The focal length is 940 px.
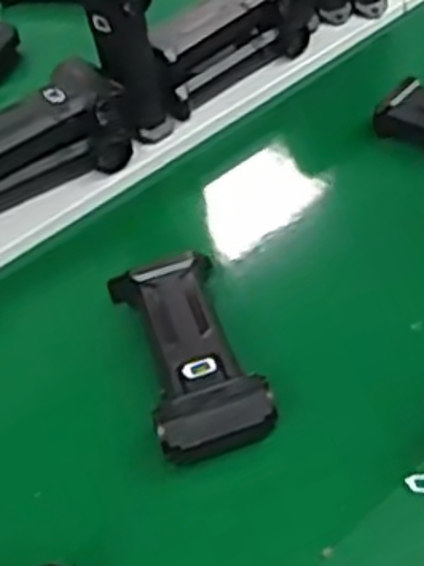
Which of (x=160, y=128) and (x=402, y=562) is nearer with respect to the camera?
(x=402, y=562)

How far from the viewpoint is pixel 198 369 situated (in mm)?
599

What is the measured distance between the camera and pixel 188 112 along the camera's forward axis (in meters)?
0.811

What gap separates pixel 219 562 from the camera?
80.9 centimetres

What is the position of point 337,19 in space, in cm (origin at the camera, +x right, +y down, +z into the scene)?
(12.1, -25.6, 89.9)

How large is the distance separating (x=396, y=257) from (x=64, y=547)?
363 mm

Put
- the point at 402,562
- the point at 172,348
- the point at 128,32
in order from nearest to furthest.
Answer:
the point at 402,562, the point at 172,348, the point at 128,32

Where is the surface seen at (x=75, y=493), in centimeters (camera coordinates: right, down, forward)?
(-11.1, 17.3, 80.8)

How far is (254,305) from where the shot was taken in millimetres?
860

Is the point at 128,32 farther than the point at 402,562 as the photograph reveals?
Yes

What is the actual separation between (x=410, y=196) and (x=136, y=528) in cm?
35.7

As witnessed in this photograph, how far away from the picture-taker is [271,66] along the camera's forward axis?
0.859 m

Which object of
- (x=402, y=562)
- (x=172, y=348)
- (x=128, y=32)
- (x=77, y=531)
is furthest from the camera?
(x=77, y=531)

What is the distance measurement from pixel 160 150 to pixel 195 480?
0.281m

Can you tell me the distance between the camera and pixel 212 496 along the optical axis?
813 millimetres

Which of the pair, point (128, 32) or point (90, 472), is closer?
point (128, 32)

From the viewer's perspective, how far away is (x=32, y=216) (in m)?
0.768

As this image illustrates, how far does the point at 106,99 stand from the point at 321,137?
0.269 m

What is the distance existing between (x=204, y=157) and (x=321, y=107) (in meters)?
0.141

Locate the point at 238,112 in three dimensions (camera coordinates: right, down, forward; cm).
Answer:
(2.4, -15.6, 85.8)

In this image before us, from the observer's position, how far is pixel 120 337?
0.808 m

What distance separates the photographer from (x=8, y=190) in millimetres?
757

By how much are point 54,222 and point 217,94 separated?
0.183 metres
